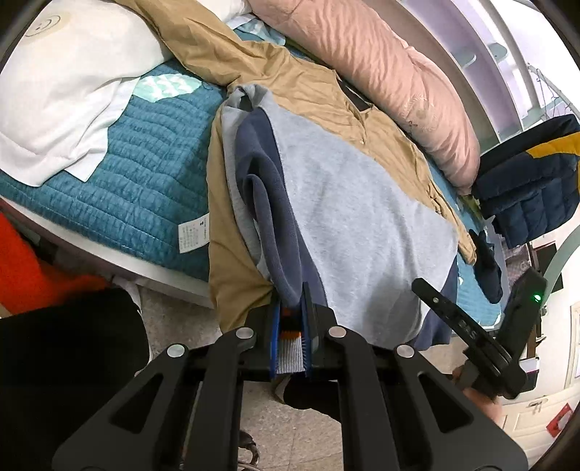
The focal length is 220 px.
Operator: Could you estimate how far the spot at (144, 87) is from the camera?
Robot: Approximately 19.1 centimetres.
Operator: Which has the larger distance to the camera, the spot at (353, 131) or the spot at (255, 109)?
Robot: I think the spot at (353, 131).
Operator: Estimate the camera's range to the spot at (319, 398).
Robot: 41.2 centimetres from the camera.
Operator: Next, the distance between the spot at (144, 87) and the spot at (319, 398).
Robot: Around 66.2 centimetres.
Operator: how much further back is the spot at (472, 173) compared to the spot at (463, 279)
Robot: It's 10.3 centimetres deeper.
